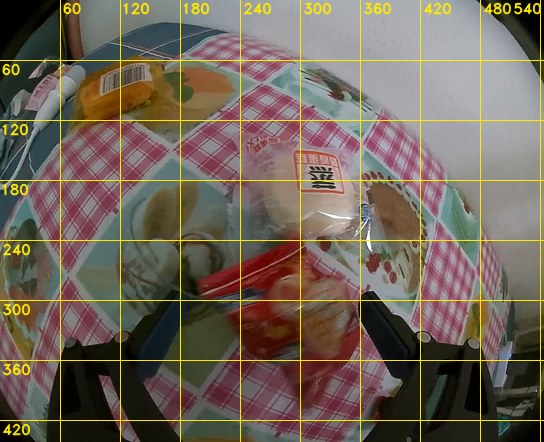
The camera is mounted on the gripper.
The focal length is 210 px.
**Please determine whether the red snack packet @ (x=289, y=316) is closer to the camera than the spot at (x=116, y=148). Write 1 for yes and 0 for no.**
1

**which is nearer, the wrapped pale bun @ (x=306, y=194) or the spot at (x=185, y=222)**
The wrapped pale bun @ (x=306, y=194)

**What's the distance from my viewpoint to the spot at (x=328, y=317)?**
9.2 centimetres

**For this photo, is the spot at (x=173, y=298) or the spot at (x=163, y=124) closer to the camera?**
The spot at (x=173, y=298)

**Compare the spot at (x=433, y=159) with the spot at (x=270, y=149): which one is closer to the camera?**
The spot at (x=270, y=149)

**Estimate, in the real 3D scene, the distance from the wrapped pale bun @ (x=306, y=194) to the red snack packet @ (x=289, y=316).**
5.9 centimetres

